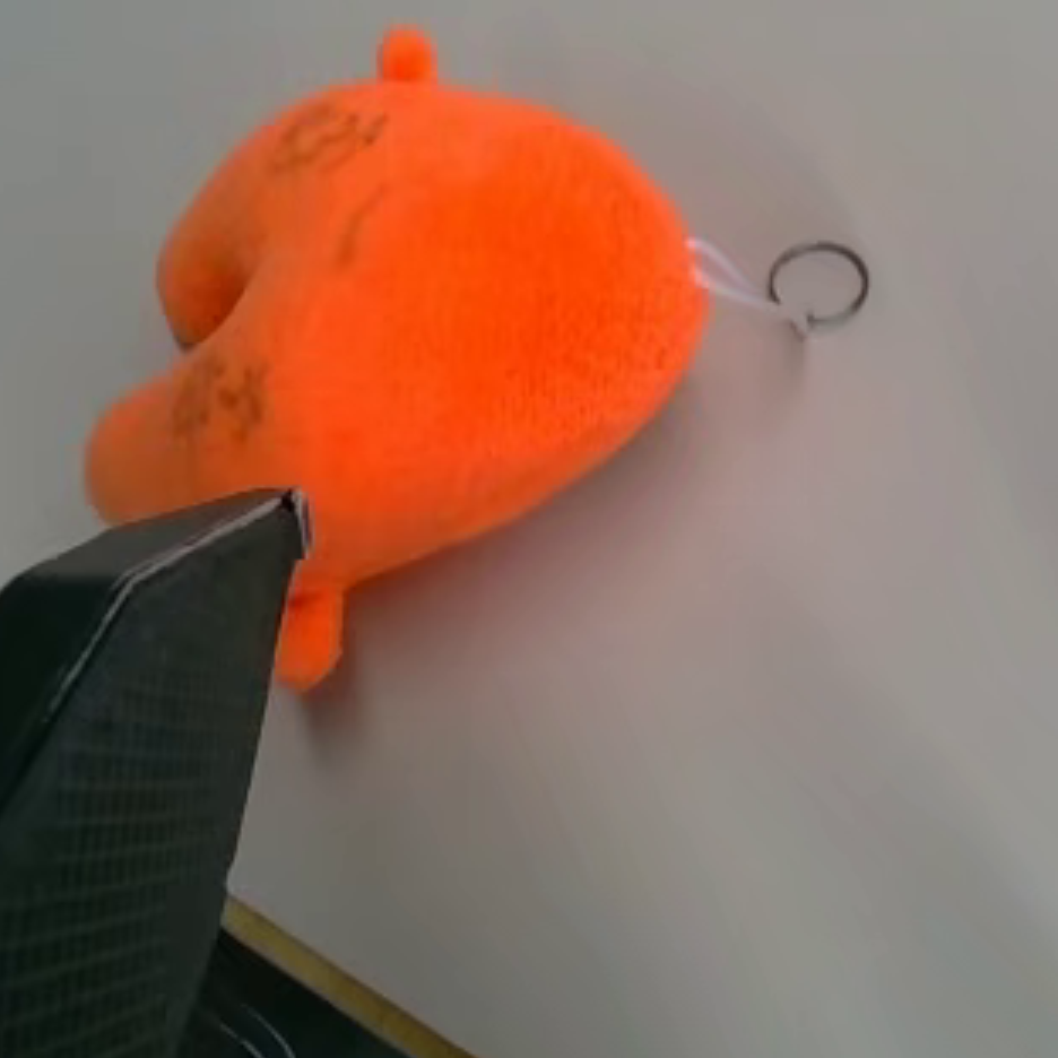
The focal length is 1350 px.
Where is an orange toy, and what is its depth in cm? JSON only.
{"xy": [405, 327], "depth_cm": 17.2}
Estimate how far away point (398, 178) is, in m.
0.18
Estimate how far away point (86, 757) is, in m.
0.07
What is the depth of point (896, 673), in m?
0.19
